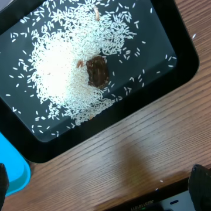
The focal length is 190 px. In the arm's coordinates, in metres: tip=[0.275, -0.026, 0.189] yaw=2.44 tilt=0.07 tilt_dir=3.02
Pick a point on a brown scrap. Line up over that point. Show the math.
Brown scrap: at (97, 71)
Spot straight below the gripper: (90, 80)
Offset right in the image ~ 0.010 m
Offset up in the image ~ 0.013 m
Image right, in the arm's axes = (cos(yaw), sin(yaw)) = (cos(2.44), sin(2.44)) = (-0.764, 0.645)
Image up, in the arm's axes = (-sin(yaw), cos(yaw)) = (-0.645, -0.764)
Move = offset right * image right + offset up * image up = 0.010 * (-0.764, 0.645) + 0.013 * (-0.645, -0.764) = (-0.016, -0.003) m
Target = tip + move = (0.275, -0.026) + (-0.016, -0.003) = (0.259, -0.029) m
Distance to move = sqrt((-0.016)**2 + (-0.003)**2) = 0.016 m
Lined up before moving (within 0.02 m)? 0.016 < 0.02, so yes
